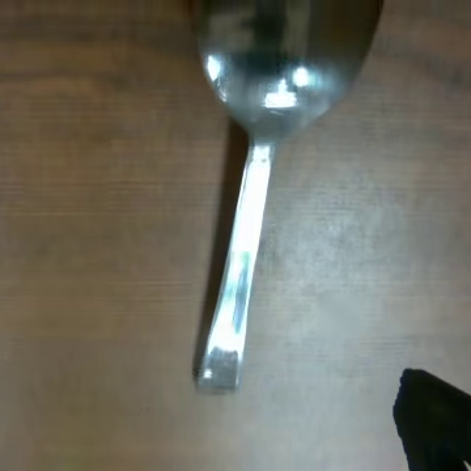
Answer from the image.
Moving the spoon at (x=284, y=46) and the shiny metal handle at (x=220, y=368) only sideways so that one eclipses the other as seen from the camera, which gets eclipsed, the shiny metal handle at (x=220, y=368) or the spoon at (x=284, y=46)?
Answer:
the shiny metal handle
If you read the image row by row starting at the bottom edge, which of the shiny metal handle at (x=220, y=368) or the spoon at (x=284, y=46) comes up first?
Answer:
the shiny metal handle
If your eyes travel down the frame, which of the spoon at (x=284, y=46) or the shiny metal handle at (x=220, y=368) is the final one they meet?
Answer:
the shiny metal handle
